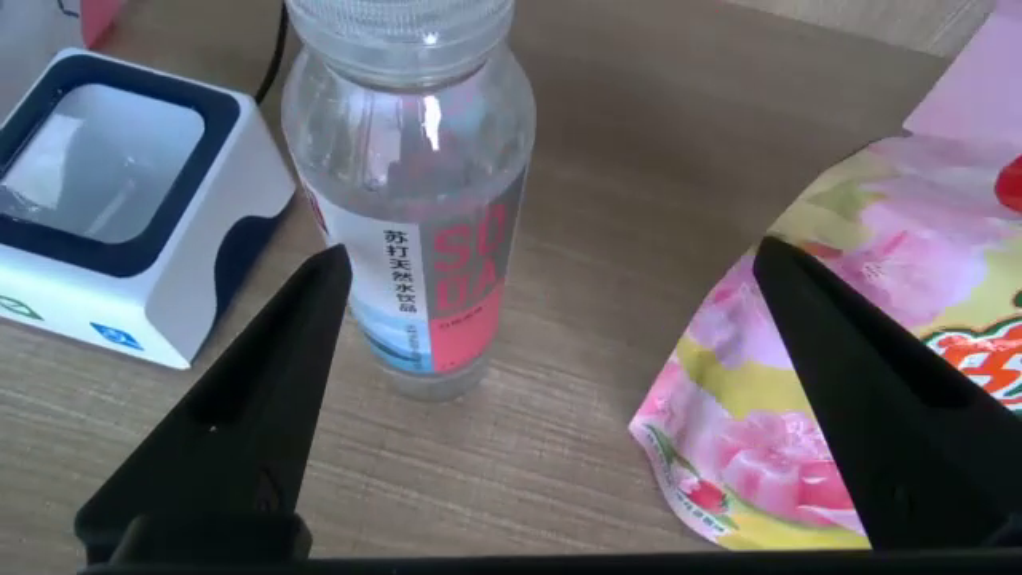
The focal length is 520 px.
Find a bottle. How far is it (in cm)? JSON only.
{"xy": [409, 104], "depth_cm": 9.8}
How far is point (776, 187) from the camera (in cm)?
32.9
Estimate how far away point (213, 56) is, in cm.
32.7
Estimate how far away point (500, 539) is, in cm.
22.1
